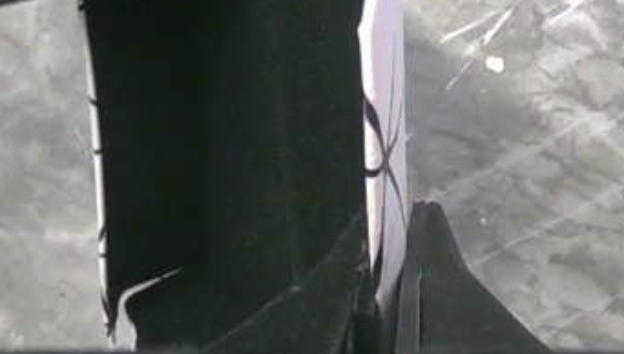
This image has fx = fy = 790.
Input: quick q: point (106, 28) under 270 mm from the cam? Reply YES or NO.
Output: YES
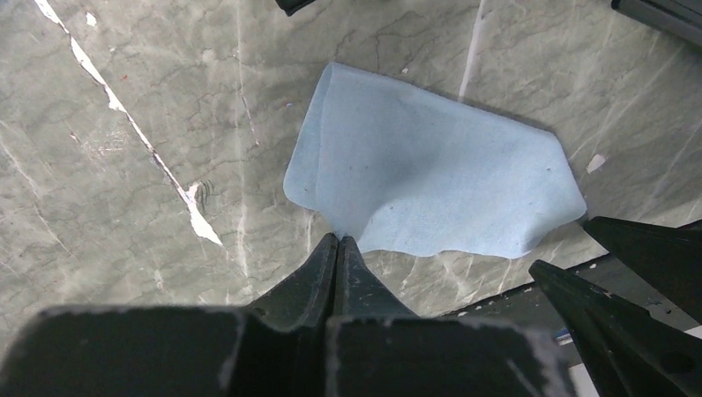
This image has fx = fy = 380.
Input: quick q: point (472, 333) under 10 mm from the cam? Reply YES or NO.
Output: NO
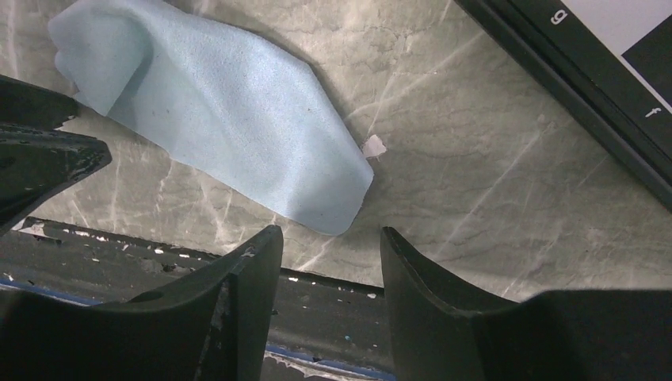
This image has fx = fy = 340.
Input: quick q: point (398, 84) under 72 mm from the cam? Reply YES or NO.
Output: NO
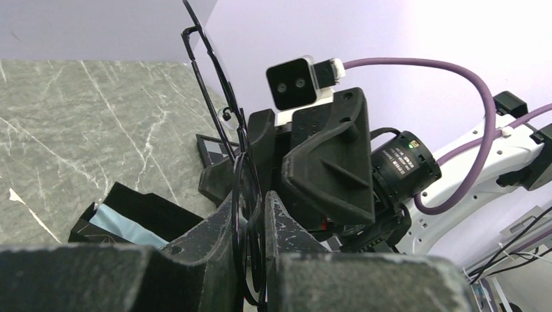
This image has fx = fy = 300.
Input: quick q: point (459, 108) under 1000 mm from the cam? Reply YES or NO.
Output: YES
